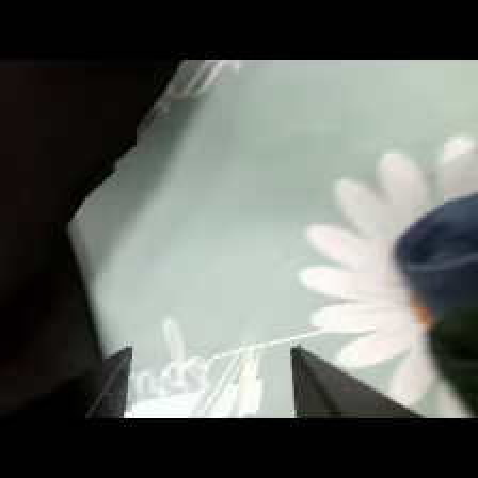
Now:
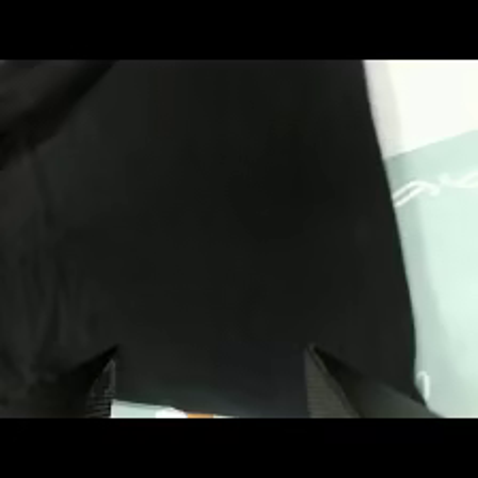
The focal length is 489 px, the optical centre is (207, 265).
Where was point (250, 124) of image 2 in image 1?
out of view
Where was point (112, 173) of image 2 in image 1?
out of view
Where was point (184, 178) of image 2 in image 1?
out of view
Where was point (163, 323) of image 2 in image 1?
out of view
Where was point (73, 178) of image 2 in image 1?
out of view
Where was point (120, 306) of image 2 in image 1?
out of view
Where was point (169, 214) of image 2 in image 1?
out of view
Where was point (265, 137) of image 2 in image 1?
out of view
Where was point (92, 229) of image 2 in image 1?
out of view
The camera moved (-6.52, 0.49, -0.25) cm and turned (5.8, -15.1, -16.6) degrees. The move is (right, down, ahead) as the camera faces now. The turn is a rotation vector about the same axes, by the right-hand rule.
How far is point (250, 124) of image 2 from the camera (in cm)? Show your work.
In image 1: out of view, so can't triangulate
Estimated depth ≈ 27.1 cm
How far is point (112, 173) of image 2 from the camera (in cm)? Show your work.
In image 1: out of view, so can't triangulate
Estimated depth ≈ 30.0 cm
